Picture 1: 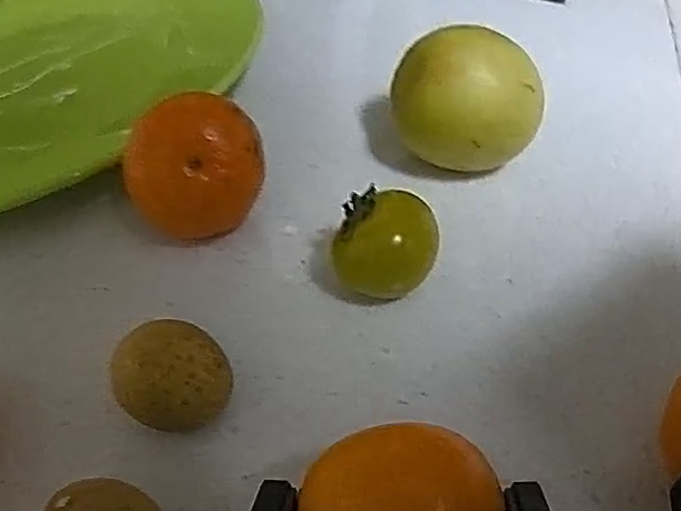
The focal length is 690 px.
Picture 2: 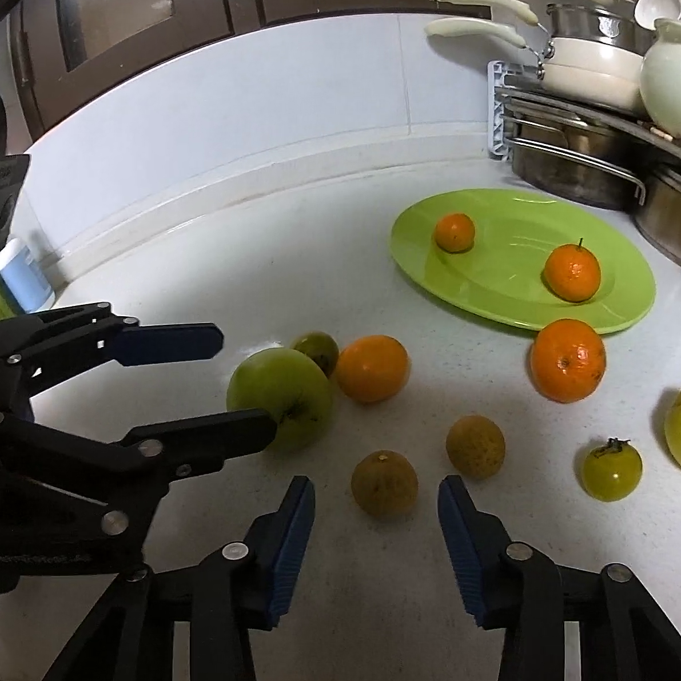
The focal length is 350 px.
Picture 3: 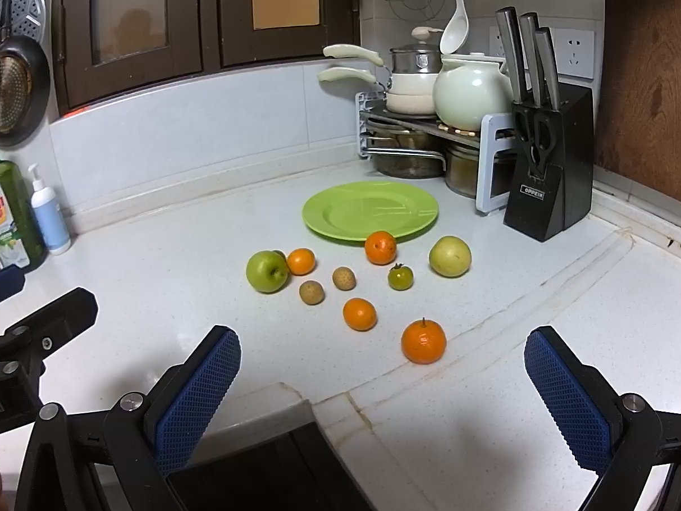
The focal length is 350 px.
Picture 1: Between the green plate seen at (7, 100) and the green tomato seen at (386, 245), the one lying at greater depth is the green plate.
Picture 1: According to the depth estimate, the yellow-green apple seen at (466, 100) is 19.8 cm from the camera.
